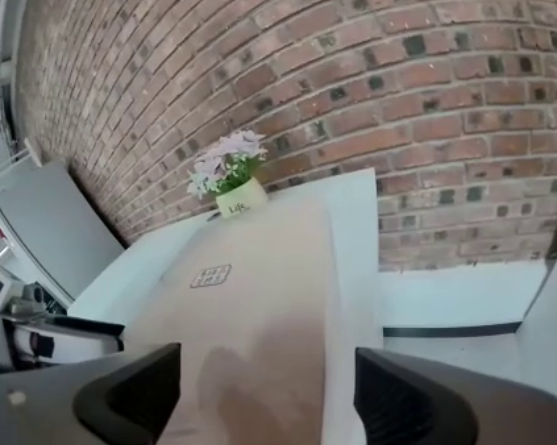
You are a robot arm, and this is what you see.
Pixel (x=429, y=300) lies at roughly 51.3 centimetres from the camera.
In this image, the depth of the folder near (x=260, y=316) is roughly 12.8 centimetres.
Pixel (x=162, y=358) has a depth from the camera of 5.5 centimetres.
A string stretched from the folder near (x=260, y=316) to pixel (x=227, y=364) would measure 4.1 centimetres.
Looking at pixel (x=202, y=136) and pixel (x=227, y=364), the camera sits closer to pixel (x=227, y=364).
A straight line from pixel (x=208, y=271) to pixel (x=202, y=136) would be 55.9 centimetres long.
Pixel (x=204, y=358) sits 11.7 centimetres from the camera.
